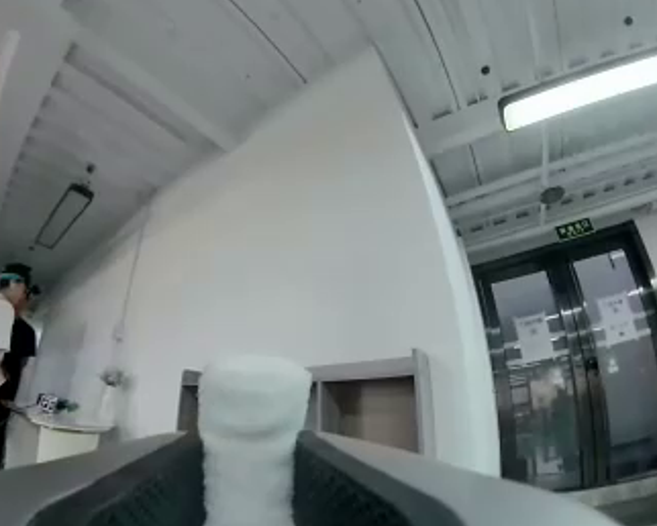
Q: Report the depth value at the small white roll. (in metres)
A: 0.09 metres
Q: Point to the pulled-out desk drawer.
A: No pulled-out desk drawer visible
